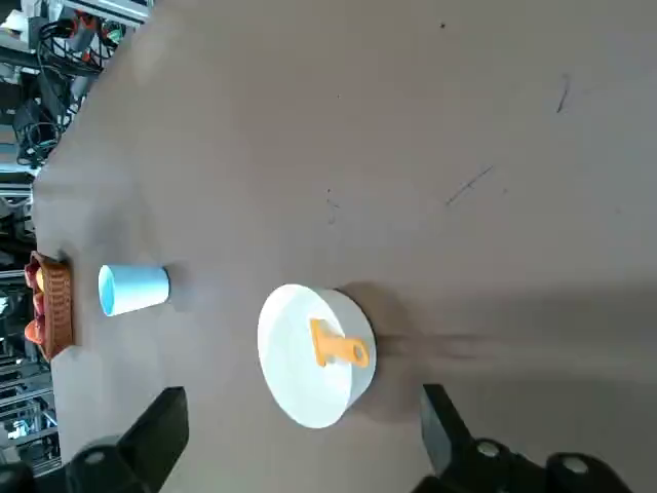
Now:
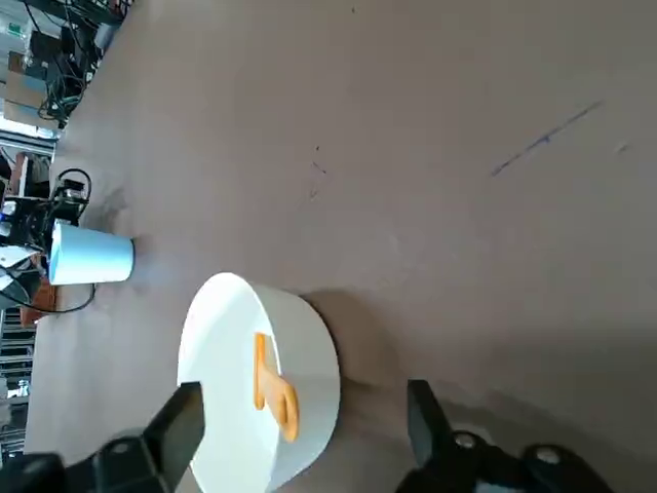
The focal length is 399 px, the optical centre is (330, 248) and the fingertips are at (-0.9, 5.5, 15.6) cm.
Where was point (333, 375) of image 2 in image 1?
[369, 335]
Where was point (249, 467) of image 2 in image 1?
[326, 402]
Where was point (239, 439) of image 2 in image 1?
[313, 387]
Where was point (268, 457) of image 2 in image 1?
[344, 385]
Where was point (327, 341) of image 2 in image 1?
[362, 315]
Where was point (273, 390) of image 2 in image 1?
[342, 346]
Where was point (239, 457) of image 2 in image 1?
[317, 398]
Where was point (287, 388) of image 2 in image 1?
[356, 340]
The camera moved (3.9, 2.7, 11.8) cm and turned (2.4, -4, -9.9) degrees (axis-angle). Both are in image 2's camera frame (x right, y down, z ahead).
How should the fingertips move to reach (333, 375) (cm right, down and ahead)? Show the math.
Same point in image 1: (369, 335)
Lens distortion: small
Without the rotation = (369, 335) rotated by (-2.4, 4, 9.9) degrees = (380, 361)
Disparity in x = 380 - 333 = 47 px
Pixels from centre = 380 - 330 = 50 px
Depth = (focal length × move right - pixels from centre × move ahead) / disparity = (399 × 3.9 - 50 × 11.8) / 47 = (1556.1 - 590) / 47 = 966.1 / 47 = 20.6 cm
Right of the camera = (x - centre x) × depth / focal length = (333 - 330) × 20.6 / 399 = 0.2 cm
Down from the camera = (y - centre y) × depth / focal length = (375 - 248) × 20.6 / 399 = 6.6 cm
From the fingertips = (right, down, depth) - fingertips = (0.2, 6.6, 20.6) - (-0.9, 5.5, 15.6) = (1.1, 1.1, 5.0) cm
Between the fingers? no
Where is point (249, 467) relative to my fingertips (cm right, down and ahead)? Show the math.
Same point in image 1: (326, 402)
Lens distortion: small
Without the rotation = (326, 402) rotated by (-2.4, 4, 9.9) degrees = (326, 421)
Disparity in x = 326 - 249 = 77 px
Pixels from centre = 326 - 330 = -4 px
Depth = (focal length × move right - pixels from centre × move ahead) / disparity = (399 × 3.9 - (-4) × 11.8) / 77 = (1556.1 - (-47.2)) / 77 = 1603.3 / 77 = 20.8 cm
Right of the camera = (x - centre x) × depth / focal length = (249 - 330) × 20.8 / 399 = -4.2 cm
Down from the camera = (y - centre y) × depth / focal length = (467 - 248) × 20.8 / 399 = 11.4 cm
From the fingertips = (right, down, depth) - fingertips = (-4.2, 11.4, 20.8) - (-0.9, 5.5, 15.6) = (-3.3, 5.9, 5.2) cm
Between the fingers? no
